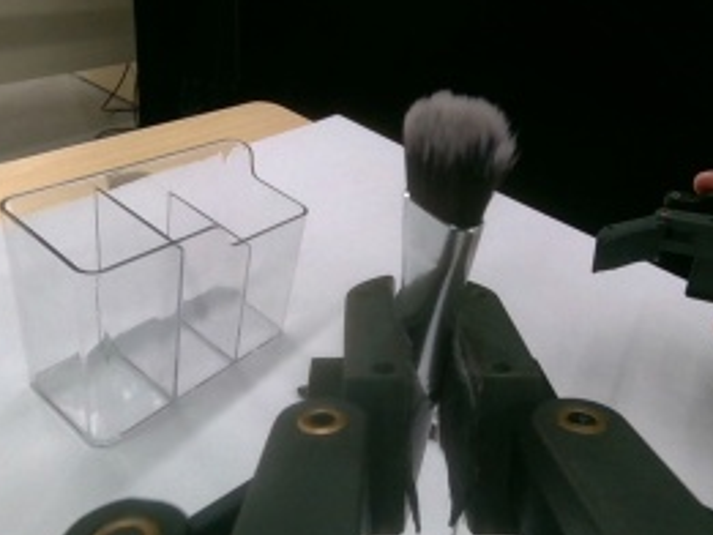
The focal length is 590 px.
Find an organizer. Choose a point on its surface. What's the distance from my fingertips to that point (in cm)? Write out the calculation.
Where the fingertips would meet: pixel (412, 328), depth ≈ 11.4 cm
Organizer: pixel (154, 301), depth ≈ 24.3 cm
Forward = object depth - fingertip depth = 24.3 - 11.4 = 12.9 cm
Right of the fingertips ≈ -9.5 cm
Down from the fingertips ≈ -0.3 cm
Total distance = √(forward² + right² + down²) = √(12.9² + (-9.5)² + (-0.3)²) = 16.0 cm
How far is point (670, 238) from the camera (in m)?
0.307
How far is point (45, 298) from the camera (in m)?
0.236
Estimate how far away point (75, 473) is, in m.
0.255
